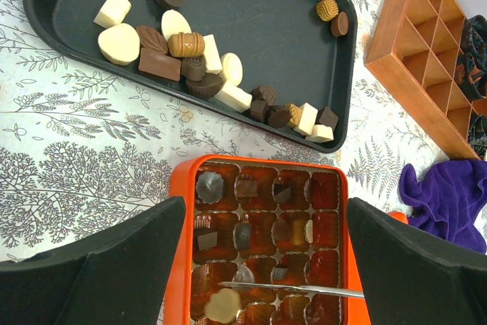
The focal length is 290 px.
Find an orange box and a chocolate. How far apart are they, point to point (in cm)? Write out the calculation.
Orange box: at (178, 292), depth ≈ 23.2 cm
Chocolate: at (157, 64), depth ≈ 26.1 cm
Difference in the image plane ≈ 19.5 cm
Depth difference = 26.1 - 23.2 = 2.9 cm
Total distance = √(difference in the image plane² + depth difference²) = √(19.5² + 2.9²) = 19.7 cm
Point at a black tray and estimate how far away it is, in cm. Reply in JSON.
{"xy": [297, 60], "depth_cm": 38.0}
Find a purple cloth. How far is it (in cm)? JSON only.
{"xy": [448, 198], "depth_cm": 52.4}
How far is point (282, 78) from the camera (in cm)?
36.3
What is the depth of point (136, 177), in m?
0.259
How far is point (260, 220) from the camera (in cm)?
30.3
